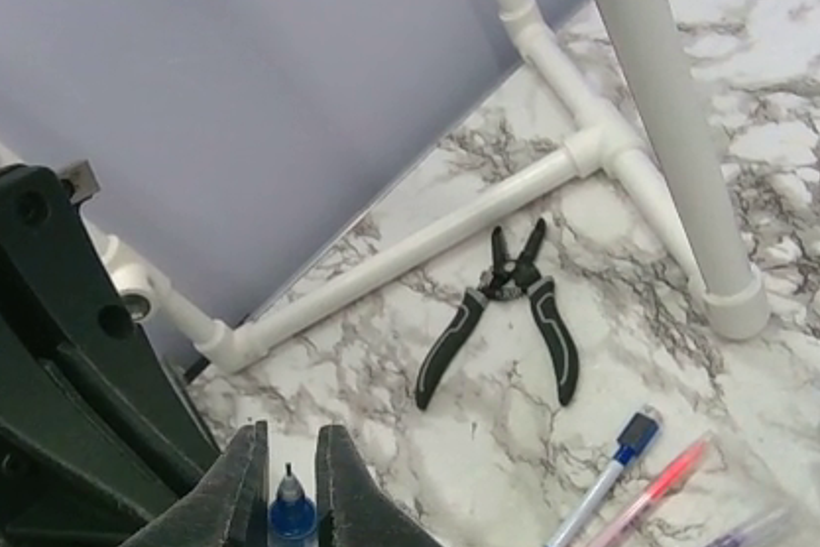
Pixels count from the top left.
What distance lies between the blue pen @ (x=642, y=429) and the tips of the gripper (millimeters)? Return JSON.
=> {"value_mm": 366}
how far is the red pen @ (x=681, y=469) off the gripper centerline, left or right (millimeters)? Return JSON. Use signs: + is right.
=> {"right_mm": 208}
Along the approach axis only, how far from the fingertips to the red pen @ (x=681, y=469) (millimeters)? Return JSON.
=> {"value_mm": 146}
